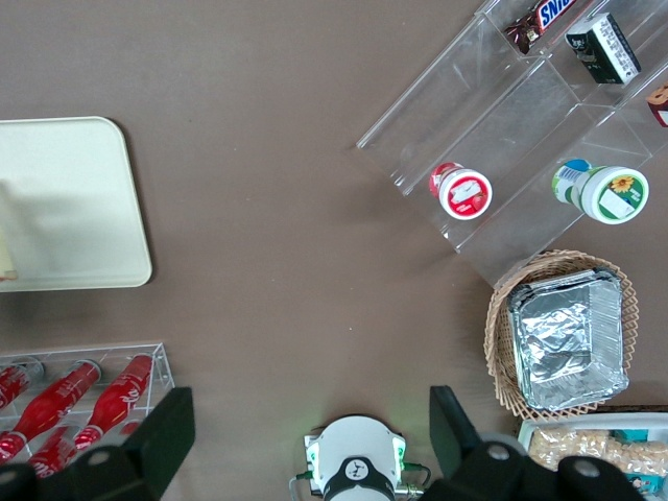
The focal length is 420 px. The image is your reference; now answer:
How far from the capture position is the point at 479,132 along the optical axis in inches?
23.07

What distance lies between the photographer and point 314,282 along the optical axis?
0.67 m

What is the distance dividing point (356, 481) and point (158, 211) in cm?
52.8

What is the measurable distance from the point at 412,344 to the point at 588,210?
1.297 ft

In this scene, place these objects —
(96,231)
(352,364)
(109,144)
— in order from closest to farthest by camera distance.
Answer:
1. (109,144)
2. (96,231)
3. (352,364)

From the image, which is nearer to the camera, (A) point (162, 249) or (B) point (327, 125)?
(B) point (327, 125)

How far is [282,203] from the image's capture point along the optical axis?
2.049 feet

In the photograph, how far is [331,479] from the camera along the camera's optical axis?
0.69 meters

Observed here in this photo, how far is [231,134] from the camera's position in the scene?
59.1 cm

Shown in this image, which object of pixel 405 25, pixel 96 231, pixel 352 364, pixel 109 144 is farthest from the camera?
pixel 352 364

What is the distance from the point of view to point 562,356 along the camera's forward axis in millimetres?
624

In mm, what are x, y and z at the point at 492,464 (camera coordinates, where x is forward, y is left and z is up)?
(96, -35, -50)

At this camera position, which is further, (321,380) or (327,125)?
(321,380)

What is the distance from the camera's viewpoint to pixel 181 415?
13.1 cm

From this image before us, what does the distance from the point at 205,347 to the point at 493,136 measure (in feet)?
1.87

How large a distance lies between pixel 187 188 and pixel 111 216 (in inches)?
4.93

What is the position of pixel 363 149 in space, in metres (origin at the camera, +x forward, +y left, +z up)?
(0.597, -0.034, 0.141)

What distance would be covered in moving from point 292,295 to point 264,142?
0.807ft

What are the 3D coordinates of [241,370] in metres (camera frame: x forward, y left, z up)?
(0.726, 0.173, -0.215)

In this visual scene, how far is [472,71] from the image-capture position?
563 mm

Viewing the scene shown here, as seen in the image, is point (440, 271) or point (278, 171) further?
point (440, 271)

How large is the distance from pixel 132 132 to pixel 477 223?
50.5 centimetres

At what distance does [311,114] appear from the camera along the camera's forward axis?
58.2 cm
